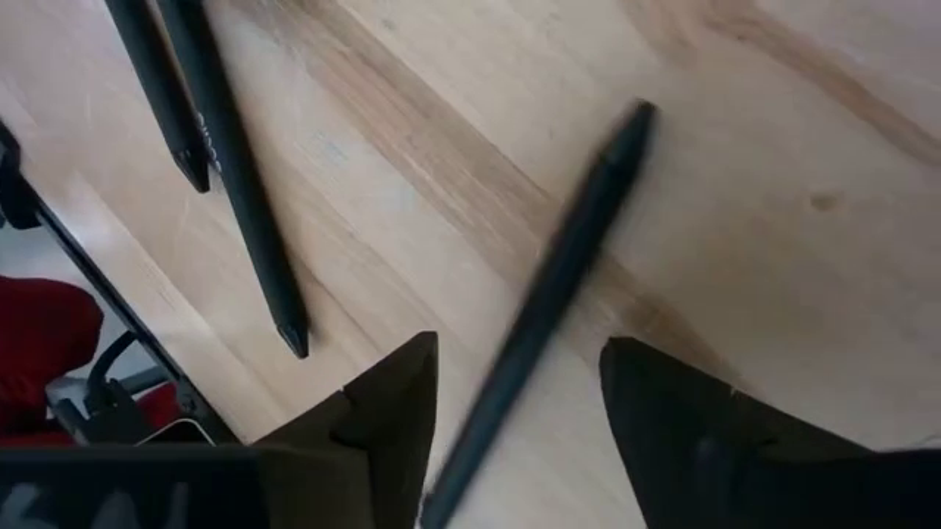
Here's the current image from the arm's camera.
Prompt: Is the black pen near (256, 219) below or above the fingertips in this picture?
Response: above

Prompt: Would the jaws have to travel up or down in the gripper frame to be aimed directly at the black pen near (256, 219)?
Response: up

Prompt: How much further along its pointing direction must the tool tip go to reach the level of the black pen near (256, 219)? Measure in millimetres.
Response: 32 millimetres

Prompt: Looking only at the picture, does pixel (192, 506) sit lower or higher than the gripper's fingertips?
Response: lower

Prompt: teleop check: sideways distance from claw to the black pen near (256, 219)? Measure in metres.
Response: left by 0.072 metres

